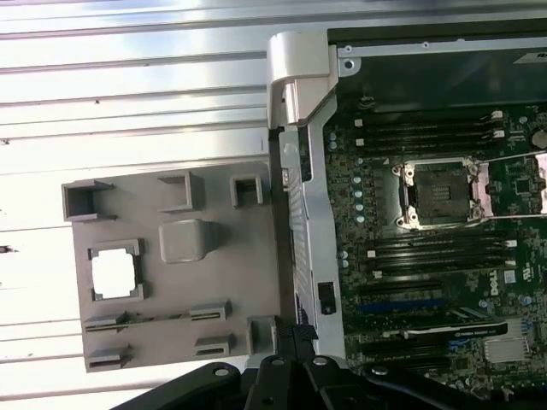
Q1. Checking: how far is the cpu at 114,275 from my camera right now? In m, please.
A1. roughly 0.350 metres

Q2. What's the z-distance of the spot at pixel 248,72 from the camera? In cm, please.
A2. roughly 38.3 centimetres

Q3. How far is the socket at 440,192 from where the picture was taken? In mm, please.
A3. roughly 362 millimetres

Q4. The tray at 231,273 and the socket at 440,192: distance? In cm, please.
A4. roughly 24.2 centimetres

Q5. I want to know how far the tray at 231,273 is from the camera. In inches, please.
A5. roughly 14.5 inches

